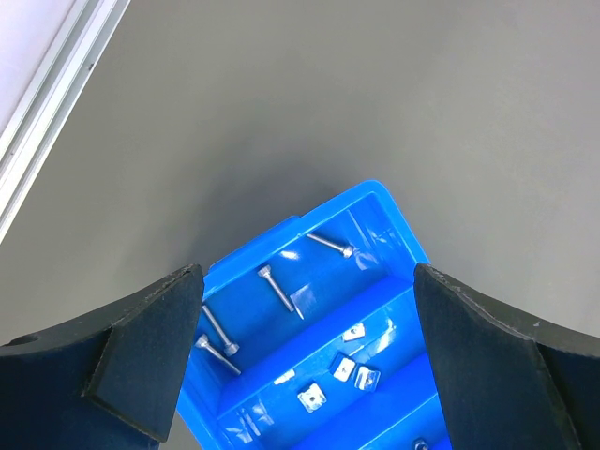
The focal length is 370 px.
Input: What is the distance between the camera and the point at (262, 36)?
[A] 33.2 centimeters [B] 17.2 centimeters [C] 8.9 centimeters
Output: A
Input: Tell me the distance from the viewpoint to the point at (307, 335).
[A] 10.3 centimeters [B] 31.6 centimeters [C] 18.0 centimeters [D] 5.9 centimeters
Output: B
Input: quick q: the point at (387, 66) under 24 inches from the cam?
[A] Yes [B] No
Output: A
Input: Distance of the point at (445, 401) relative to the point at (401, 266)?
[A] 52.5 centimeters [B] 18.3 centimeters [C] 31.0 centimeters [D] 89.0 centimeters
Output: B
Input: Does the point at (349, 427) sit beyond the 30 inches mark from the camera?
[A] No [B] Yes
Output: A
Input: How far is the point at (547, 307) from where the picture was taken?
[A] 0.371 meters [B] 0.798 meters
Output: A
